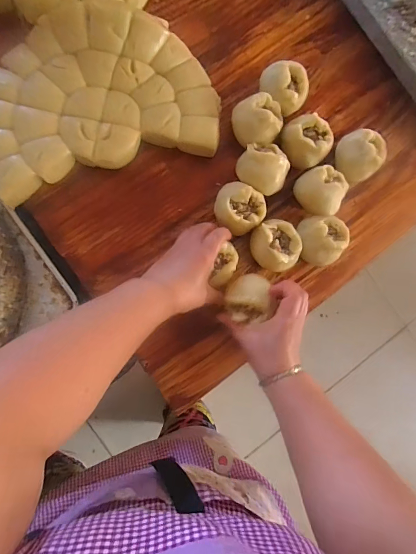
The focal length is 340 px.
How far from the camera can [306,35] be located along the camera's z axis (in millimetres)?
571

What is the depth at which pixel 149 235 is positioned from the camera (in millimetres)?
510

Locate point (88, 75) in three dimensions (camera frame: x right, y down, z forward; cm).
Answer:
(-16.5, -27.9, 47.1)

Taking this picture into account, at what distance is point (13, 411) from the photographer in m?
0.248

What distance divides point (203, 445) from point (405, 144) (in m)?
0.641

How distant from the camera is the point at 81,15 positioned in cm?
45.0

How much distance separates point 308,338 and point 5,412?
128.4cm

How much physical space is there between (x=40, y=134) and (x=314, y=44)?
18.29 inches

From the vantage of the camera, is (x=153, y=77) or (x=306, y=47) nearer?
(x=153, y=77)

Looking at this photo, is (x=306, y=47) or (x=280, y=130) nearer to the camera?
(x=280, y=130)

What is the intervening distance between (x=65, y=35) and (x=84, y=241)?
276mm

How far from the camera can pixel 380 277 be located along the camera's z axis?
136.4 centimetres

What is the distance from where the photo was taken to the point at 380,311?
54.10 inches

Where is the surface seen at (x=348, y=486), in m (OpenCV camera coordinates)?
(0.142, 0.212, 0.343)

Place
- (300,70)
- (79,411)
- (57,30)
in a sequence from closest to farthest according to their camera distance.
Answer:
(79,411) < (57,30) < (300,70)

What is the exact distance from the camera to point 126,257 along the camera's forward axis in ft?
1.657

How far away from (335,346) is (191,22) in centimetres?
123.5

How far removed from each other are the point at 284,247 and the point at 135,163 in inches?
10.10

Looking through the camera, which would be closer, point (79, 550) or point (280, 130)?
point (79, 550)

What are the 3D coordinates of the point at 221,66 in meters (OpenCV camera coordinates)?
(0.022, -0.339, 0.548)

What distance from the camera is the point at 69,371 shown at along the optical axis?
29.4 cm

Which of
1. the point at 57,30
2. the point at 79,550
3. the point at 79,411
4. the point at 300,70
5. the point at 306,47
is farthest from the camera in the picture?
the point at 306,47

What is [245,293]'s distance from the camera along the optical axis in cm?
47.6
